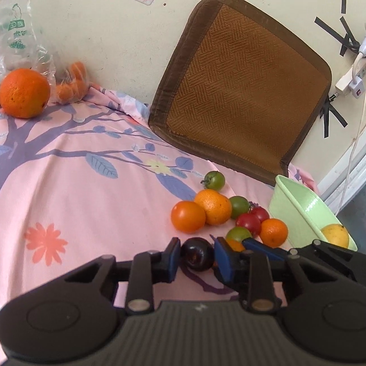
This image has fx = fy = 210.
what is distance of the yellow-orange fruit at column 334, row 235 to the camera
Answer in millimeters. ~272 mm.
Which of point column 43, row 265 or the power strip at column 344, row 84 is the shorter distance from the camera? Point column 43, row 265.
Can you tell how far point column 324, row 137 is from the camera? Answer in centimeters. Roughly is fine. ~52 cm.
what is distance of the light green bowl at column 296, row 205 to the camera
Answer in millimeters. ~264 mm.
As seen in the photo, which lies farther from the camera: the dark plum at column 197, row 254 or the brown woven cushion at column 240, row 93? The brown woven cushion.
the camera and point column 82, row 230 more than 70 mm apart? Yes.
